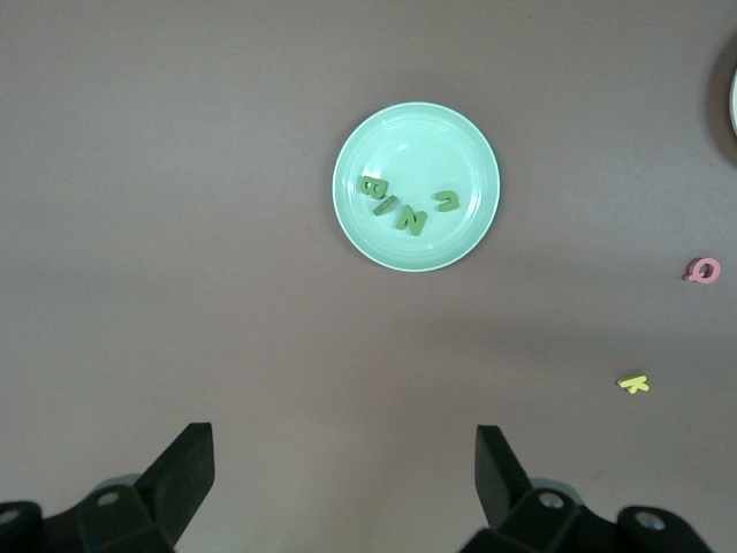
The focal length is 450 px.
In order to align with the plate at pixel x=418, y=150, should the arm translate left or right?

right

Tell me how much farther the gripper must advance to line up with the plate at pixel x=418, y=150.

approximately 39.7 centimeters

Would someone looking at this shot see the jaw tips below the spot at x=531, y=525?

no

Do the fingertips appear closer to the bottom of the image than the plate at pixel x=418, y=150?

yes

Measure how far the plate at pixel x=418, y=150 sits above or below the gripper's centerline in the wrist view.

up: 18.8 centimeters

